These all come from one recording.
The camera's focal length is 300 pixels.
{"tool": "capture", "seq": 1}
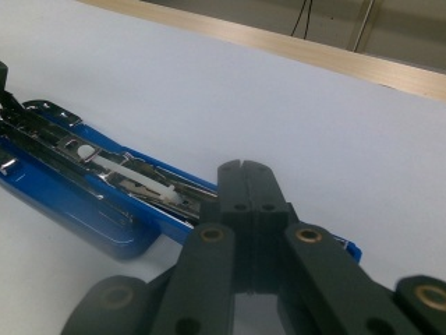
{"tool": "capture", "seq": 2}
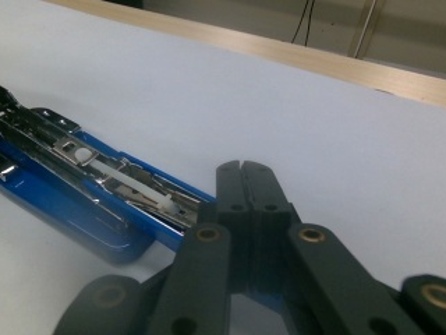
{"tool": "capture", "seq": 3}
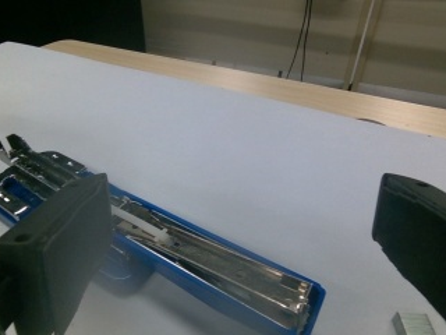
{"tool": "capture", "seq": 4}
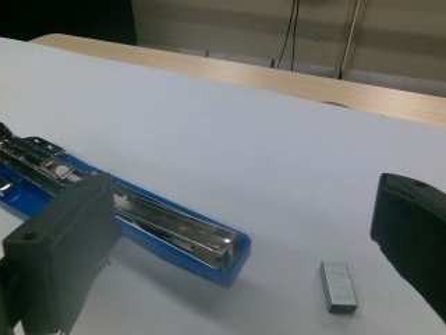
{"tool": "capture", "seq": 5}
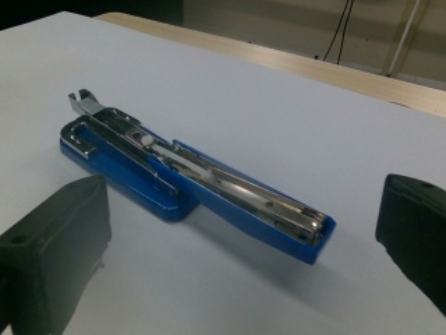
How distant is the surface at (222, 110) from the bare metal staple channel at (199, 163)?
About 11.5 centimetres.

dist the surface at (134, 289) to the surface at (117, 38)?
Best guess: 37.3 centimetres.

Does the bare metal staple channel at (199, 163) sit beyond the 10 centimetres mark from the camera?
Yes.

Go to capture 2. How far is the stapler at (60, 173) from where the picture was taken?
Roughly 14.9 centimetres.

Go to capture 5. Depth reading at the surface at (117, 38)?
Somewhere near 42.1 centimetres.

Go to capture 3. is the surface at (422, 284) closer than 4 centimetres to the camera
No.

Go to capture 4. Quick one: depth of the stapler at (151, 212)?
Estimated at 15.6 centimetres.

